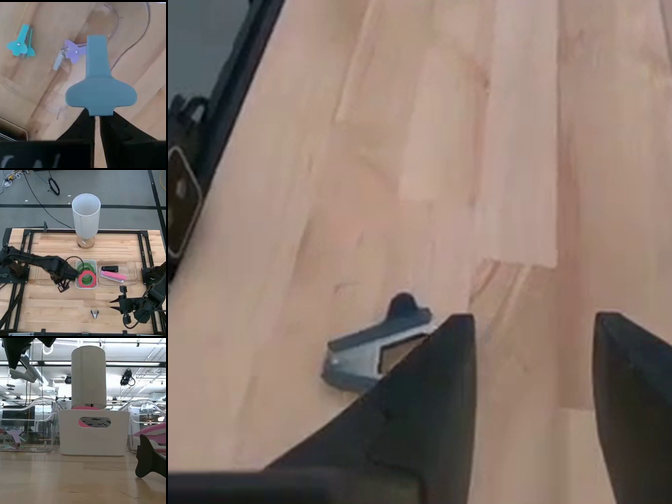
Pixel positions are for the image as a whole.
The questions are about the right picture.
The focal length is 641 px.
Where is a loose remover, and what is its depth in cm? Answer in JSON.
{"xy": [371, 345], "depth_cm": 29.6}
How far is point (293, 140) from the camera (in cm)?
38.1
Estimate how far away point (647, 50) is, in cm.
47.2
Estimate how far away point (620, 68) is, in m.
0.456
